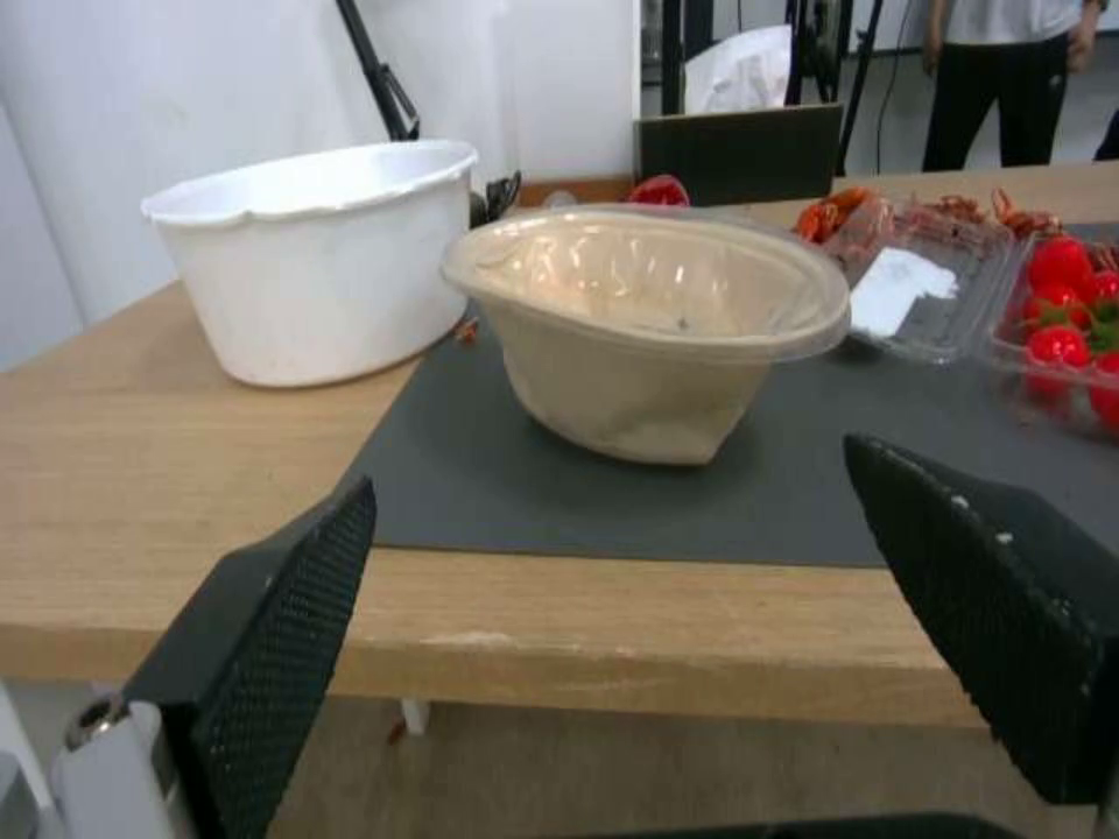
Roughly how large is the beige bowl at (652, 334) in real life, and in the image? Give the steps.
True size ≈ 14.4 cm
Edges: (493, 326), (832, 345)
Apparent size = √((832 − 493)² + (345 − 326)²) = 340 px
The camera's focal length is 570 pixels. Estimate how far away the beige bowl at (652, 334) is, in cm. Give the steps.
Distance = focal length × true size ÷ apparent size = 570 × 14.4 ÷ 340 = 24.1 cm
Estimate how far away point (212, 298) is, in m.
0.350
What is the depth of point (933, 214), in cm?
44.0
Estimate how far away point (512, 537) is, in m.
0.247
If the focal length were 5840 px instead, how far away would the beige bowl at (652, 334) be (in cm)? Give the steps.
Distance = focal length × true size ÷ apparent size = 5840 × 14.4 ÷ 340 = 247.3 cm
